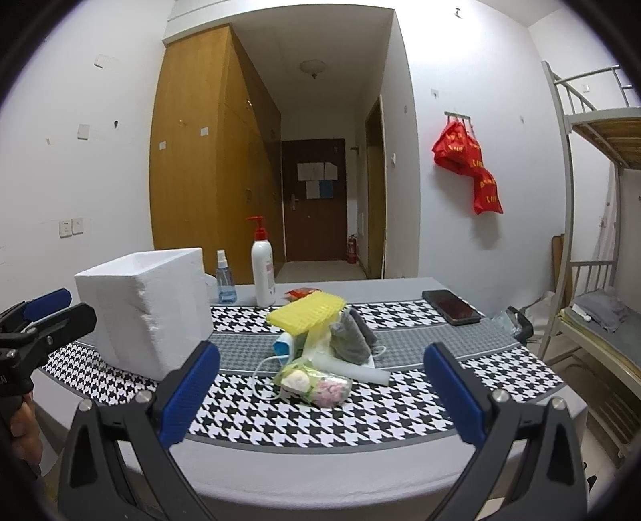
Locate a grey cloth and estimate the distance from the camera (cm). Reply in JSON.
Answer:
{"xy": [352, 341], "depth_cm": 31.7}

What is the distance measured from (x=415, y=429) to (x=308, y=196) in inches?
156.82

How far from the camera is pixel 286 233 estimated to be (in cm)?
408.4

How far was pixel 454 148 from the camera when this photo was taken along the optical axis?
1137mm

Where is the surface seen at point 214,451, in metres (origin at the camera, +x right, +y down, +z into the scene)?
(-0.108, 0.182, 0.184)

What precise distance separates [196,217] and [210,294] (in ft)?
3.630

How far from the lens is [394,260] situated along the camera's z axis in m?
1.986

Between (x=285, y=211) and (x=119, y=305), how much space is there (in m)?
3.905

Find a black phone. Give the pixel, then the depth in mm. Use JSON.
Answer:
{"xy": [450, 307], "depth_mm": 466}

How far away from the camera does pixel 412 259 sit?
5.154 feet

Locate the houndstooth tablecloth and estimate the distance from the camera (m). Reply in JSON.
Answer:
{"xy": [401, 416], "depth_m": 0.231}

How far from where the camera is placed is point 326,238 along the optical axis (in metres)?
4.099

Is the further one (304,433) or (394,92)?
(394,92)

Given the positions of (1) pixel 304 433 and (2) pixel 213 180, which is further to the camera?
(2) pixel 213 180

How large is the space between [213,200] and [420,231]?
52.69 inches

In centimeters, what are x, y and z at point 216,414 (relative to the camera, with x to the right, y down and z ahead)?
(-12.3, 16.7, 23.5)

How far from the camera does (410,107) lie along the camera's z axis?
1252 millimetres

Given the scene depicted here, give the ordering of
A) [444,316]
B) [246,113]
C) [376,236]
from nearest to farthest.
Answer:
[444,316] < [246,113] < [376,236]

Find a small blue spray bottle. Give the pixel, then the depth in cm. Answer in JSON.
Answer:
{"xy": [224, 283], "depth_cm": 56.1}

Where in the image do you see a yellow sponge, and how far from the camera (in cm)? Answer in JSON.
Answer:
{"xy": [306, 312], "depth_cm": 35.1}

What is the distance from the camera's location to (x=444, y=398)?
0.269ft

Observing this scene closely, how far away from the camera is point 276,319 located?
0.332 metres

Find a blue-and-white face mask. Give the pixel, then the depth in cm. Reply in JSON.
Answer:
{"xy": [285, 347], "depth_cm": 29.1}
